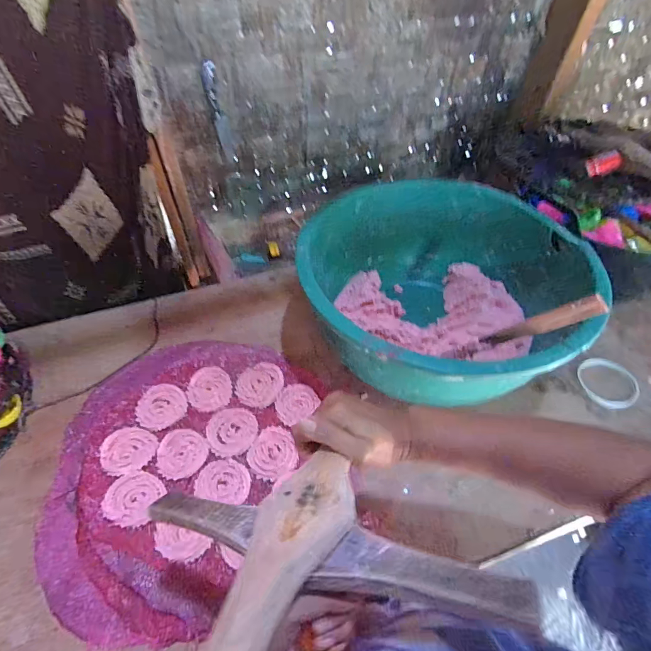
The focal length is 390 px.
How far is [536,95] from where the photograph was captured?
90.7 cm

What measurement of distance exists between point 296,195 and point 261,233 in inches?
5.19

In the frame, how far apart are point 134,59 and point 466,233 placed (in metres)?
0.62

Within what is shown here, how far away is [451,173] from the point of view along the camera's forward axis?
1.08 meters

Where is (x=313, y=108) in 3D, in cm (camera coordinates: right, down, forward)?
(-2.7, -45.0, 83.0)

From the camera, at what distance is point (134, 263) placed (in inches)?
29.96

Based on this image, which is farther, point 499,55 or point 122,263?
point 499,55

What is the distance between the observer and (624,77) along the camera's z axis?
99.9cm

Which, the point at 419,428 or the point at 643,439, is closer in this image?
the point at 419,428

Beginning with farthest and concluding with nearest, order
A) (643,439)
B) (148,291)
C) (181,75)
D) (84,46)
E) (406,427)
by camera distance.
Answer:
(148,291) → (181,75) → (643,439) → (84,46) → (406,427)

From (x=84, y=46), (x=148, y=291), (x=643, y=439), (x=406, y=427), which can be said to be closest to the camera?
(x=406, y=427)

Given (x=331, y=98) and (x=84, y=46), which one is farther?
(x=331, y=98)

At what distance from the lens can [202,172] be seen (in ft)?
2.79

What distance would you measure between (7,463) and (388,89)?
988 millimetres

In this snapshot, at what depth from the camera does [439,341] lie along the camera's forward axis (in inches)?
25.63

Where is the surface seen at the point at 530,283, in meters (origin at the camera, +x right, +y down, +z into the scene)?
(0.361, -0.071, 0.695)

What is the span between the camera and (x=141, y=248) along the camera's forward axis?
745 millimetres

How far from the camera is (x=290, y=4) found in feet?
2.28

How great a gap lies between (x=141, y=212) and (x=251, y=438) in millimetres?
452

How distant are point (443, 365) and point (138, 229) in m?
0.60

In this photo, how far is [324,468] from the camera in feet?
1.02

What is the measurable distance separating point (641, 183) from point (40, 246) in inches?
41.73

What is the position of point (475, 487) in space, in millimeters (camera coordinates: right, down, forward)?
(214, 234, 546)
